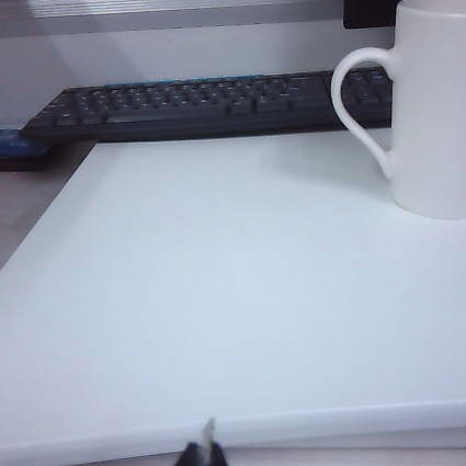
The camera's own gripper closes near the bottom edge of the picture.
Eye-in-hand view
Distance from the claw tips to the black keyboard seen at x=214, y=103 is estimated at 435 millimeters.
